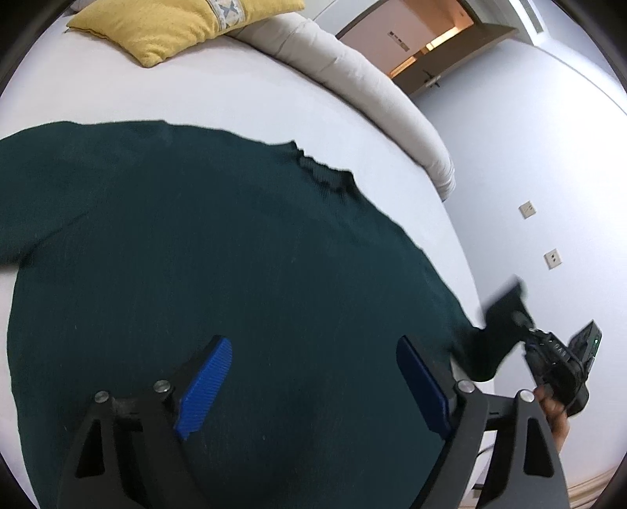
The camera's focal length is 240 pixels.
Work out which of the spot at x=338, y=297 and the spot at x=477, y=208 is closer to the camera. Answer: the spot at x=338, y=297
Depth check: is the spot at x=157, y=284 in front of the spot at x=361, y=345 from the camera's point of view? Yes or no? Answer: yes
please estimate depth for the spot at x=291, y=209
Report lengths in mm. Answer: 219 mm
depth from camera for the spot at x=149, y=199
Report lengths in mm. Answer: 132 mm
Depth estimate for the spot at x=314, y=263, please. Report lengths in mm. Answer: 203 mm
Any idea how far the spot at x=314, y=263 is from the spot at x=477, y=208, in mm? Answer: 1435 mm
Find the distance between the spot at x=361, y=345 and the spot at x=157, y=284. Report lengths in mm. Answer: 168 mm
